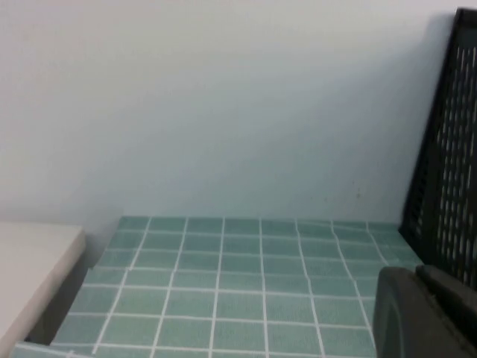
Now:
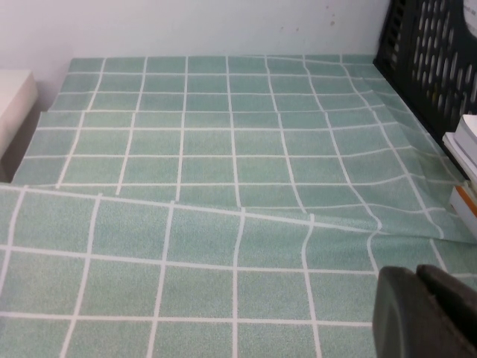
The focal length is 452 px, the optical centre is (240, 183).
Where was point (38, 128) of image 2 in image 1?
[84, 285]
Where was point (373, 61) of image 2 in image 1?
[398, 229]
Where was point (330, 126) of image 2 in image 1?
[359, 295]
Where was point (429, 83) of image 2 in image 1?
[453, 258]
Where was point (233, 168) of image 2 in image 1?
[264, 335]
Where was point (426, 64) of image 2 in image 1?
[449, 241]
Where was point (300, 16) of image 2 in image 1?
[328, 188]
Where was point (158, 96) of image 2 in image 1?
[195, 256]
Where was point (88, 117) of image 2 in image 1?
[130, 275]
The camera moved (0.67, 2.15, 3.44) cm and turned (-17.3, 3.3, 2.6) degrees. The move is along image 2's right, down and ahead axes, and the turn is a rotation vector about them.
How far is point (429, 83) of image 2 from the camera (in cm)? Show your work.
Same point in image 1: (453, 258)
Lens distortion: small
Corrected for the turn = (453, 258) rotated by (17.3, -3.3, -2.6) degrees = (422, 111)
Shift in y = 111 - 83 = 28 px
Pixels from centre = 111 - 183 = -72 px
Depth = (focal length * move down - pixels from centre * move ahead) / shift = (452 * 2.15 - (-72) * 3.44) / 28 = (971.8 - (-247.68)) / 28 = 1219.48 / 28 = 43.6 cm
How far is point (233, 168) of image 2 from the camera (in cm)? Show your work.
Same point in image 1: (264, 335)
Lens distortion: small
Corrected for the turn = (264, 335) rotated by (17.3, -3.3, -2.6) degrees = (241, 192)
Shift in y = 192 - 168 = 24 px
Pixels from centre = 192 - 183 = 9 px
Depth = (focal length * move down - pixels from centre * move ahead) / shift = (452 * 2.15 - 9 * 3.44) / 24 = (971.8 - 30.96) / 24 = 940.84 / 24 = 39.2 cm
